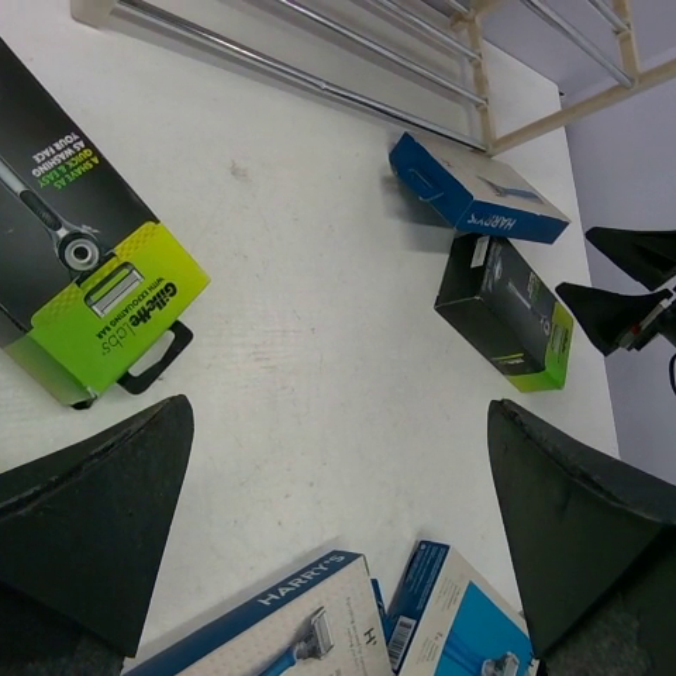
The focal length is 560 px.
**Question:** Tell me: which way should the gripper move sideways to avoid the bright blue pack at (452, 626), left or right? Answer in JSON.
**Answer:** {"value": "left"}

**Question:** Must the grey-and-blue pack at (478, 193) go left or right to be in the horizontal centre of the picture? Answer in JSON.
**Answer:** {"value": "left"}

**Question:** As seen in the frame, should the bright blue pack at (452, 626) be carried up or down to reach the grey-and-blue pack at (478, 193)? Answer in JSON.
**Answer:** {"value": "up"}

